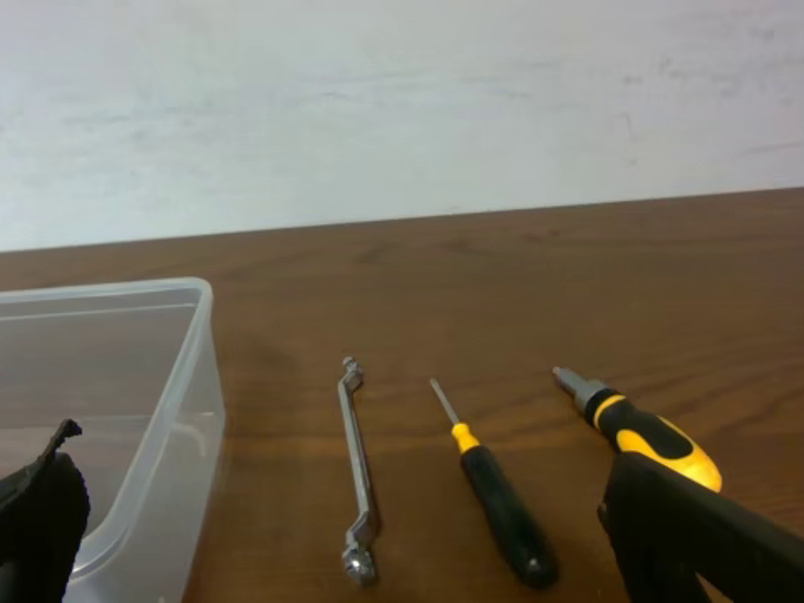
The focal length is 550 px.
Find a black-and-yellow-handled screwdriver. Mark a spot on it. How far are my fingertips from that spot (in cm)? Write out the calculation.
Where the fingertips would meet: at (339, 498), depth ≈ 9.5 cm
Black-and-yellow-handled screwdriver: at (633, 427), depth ≈ 28.7 cm
Forward = object depth - fingertip depth = 28.7 - 9.5 = 19.2 cm
Right of the fingertips ≈ 15.6 cm
Down from the fingertips ≈ 3.4 cm
Straight-line distance = √(forward² + right² + down²) = √(19.2² + 15.6² + 3.4²) = 25.0 cm
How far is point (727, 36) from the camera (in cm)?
51.9
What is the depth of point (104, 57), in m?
0.532
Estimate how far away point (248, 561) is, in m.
0.270
